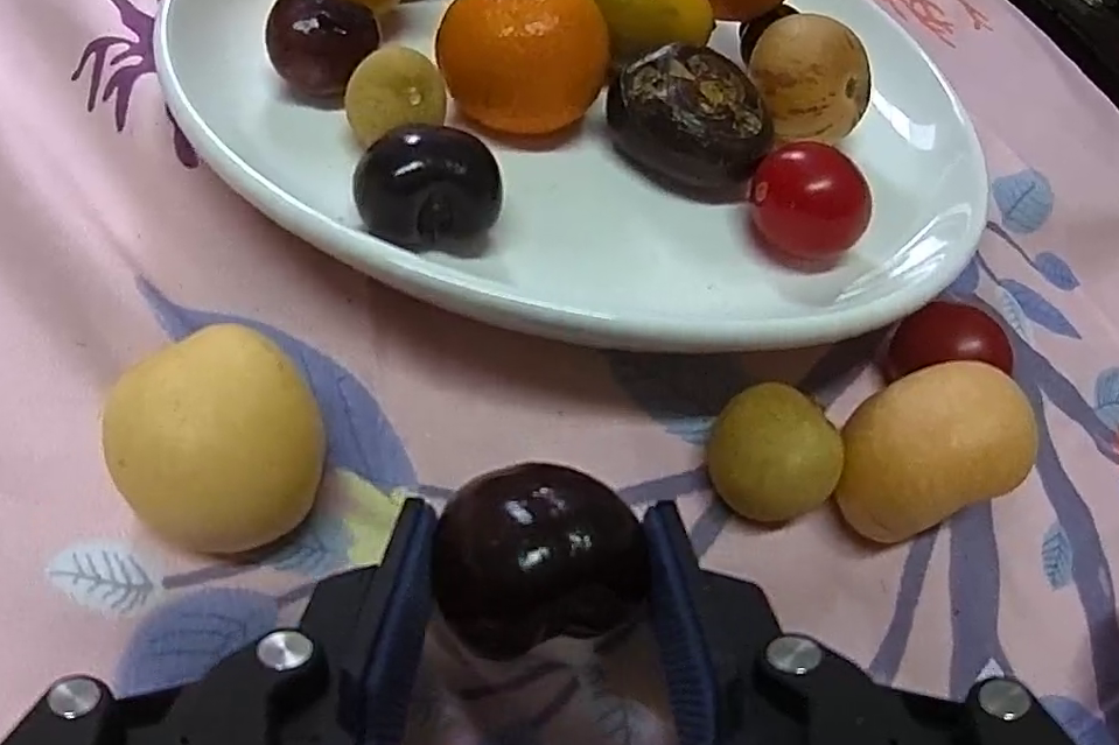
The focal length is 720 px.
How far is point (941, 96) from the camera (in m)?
0.211
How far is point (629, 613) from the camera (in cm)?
11.3
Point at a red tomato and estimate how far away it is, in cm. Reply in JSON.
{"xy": [950, 342], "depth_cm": 14.8}
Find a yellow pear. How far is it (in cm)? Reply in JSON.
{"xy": [211, 436], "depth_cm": 10.2}
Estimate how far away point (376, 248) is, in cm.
12.1
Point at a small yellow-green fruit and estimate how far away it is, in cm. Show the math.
Location: (774, 449)
Endpoints: (723, 501), (823, 411)
Span in pixels = √((823 - 723)² + (501 - 411)²) = 135 px
Real span ≈ 2.6 cm
Depth = focal length × real span / span in pixels = 720 × 2.6 / 135 = 13.9 cm
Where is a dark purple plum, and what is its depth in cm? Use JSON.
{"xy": [539, 560], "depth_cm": 10.4}
